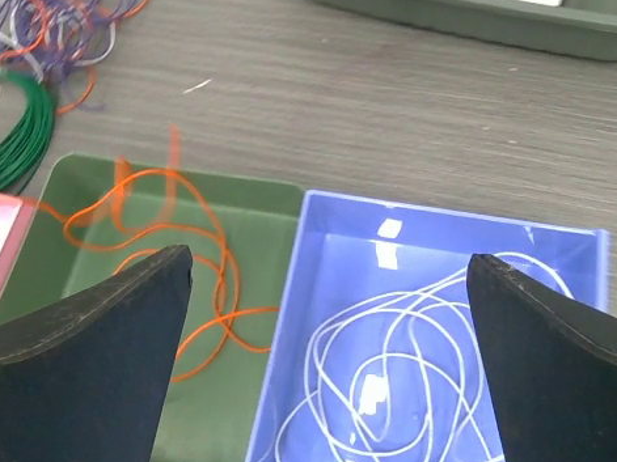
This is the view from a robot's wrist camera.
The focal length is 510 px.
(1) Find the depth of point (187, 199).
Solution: Point (187, 199) sits about 38.9 cm away.
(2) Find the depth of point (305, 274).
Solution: Point (305, 274) sits about 32.1 cm away.
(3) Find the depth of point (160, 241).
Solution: Point (160, 241) sits about 38.5 cm away.
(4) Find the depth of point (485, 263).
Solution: Point (485, 263) sits about 13.3 cm away.
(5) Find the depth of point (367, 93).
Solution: Point (367, 93) sits about 40.0 cm away.
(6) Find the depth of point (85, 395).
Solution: Point (85, 395) sits about 9.3 cm away.
